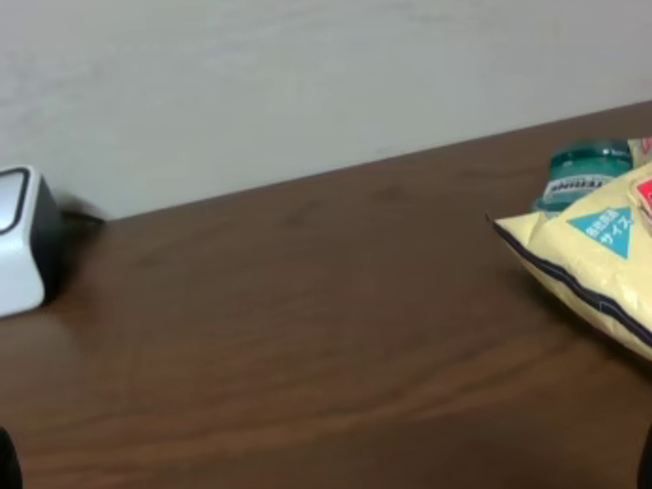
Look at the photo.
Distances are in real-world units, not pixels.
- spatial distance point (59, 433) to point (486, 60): 477 millimeters
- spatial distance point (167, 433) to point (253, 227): 240 millimeters
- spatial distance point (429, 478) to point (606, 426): 89 millimeters
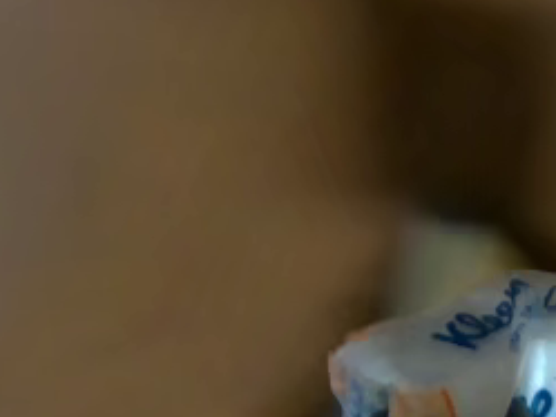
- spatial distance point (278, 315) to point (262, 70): 68 millimeters
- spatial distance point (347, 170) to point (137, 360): 107 millimeters
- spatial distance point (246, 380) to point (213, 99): 88 millimeters
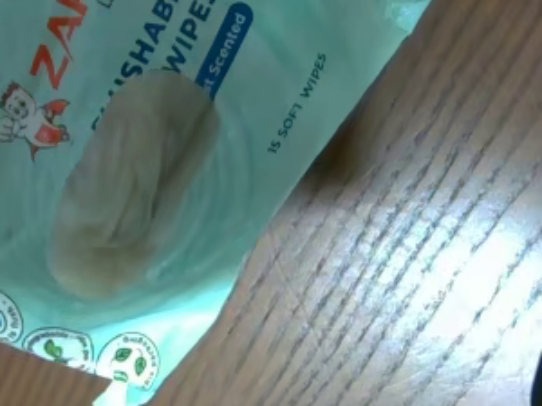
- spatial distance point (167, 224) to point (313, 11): 50 millimeters
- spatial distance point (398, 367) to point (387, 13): 91 millimeters
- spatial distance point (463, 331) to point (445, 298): 11 millimeters
